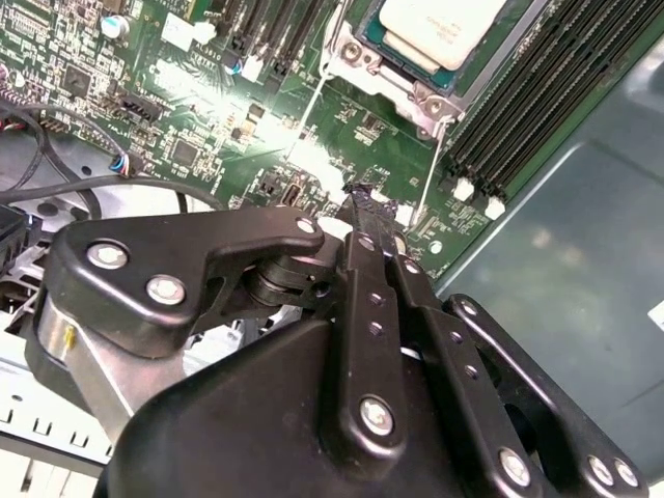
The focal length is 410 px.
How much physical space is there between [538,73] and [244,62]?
0.13 meters

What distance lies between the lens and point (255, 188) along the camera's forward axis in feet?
0.74

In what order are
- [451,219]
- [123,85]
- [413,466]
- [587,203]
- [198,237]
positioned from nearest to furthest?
[413,466] < [198,237] < [587,203] < [123,85] < [451,219]

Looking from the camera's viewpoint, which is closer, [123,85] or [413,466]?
[413,466]

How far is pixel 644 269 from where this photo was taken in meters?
0.14

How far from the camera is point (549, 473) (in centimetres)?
8.5

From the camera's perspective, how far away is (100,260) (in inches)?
2.68

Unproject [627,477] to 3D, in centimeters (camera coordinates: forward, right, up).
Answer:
(8.2, 6.0, -4.6)

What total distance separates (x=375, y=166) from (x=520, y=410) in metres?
0.14

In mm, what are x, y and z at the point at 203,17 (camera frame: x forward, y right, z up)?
(161, -50, 90)

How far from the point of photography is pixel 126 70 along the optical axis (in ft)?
0.64

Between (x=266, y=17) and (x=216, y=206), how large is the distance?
0.304 ft

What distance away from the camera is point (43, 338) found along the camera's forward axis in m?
0.07

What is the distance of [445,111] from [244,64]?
0.10 meters

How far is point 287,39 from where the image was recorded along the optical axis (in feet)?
0.60

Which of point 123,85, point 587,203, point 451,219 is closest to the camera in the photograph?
point 587,203

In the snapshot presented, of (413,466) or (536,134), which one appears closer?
(413,466)

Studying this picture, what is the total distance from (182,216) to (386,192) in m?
0.15

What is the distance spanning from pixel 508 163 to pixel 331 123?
0.09m

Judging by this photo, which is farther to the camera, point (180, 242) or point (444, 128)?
point (444, 128)

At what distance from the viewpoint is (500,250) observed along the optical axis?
21.6cm

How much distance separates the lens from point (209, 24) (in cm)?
16.6

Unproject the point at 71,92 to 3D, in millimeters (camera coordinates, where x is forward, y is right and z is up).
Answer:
(200, -127, 76)
